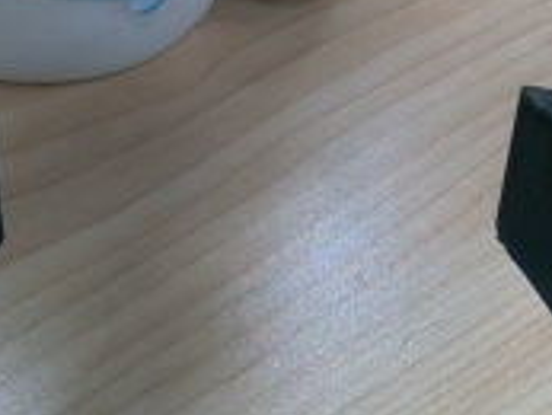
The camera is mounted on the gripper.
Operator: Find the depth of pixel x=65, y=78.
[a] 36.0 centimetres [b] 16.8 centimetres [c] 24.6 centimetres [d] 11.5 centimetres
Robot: [b]
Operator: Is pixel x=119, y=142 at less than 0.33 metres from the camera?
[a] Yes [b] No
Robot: [a]
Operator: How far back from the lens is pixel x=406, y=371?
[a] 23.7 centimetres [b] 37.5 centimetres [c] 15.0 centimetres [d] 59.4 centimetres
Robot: [c]
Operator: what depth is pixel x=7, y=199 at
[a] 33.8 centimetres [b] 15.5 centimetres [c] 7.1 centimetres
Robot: [b]
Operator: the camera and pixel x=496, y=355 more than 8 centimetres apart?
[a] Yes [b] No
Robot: [a]
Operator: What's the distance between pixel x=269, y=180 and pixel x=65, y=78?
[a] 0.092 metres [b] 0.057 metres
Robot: [b]
